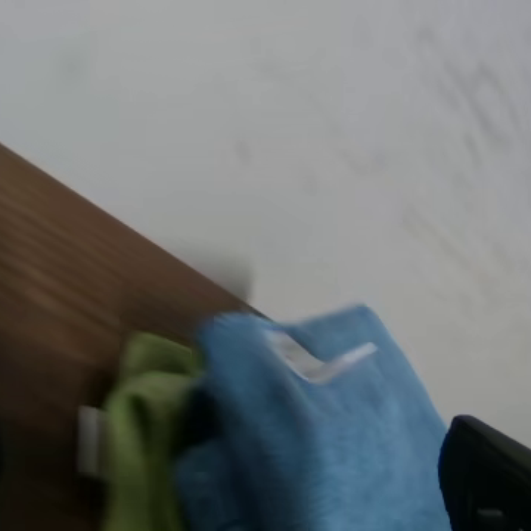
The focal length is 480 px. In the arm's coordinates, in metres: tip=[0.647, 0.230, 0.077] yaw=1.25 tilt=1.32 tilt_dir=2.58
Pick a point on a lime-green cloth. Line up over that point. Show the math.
Lime-green cloth: at (160, 370)
Spot straight below the gripper: (19, 524)
Offset right in the picture ~ 0.029 m
Offset up in the picture ~ 0.055 m
Picture right, in the arm's axes = (cos(yaw), sin(yaw)) = (cos(1.25), sin(1.25)) = (0.315, 0.949)
Picture up, in the arm's axes = (-sin(yaw), cos(yaw)) = (-0.949, 0.315)
Move = offset right * picture right + offset up * picture up = 0.029 * (0.315, 0.949) + 0.055 * (-0.949, 0.315) = (-0.043, 0.045) m
Goal = tip + move = (0.647, 0.230) + (-0.043, 0.045) = (0.604, 0.275) m
Length of the move = sqrt((-0.043)**2 + 0.045**2) = 0.062 m
Already lined up (within 0.02 m)? 0.062 >= 0.02, so no
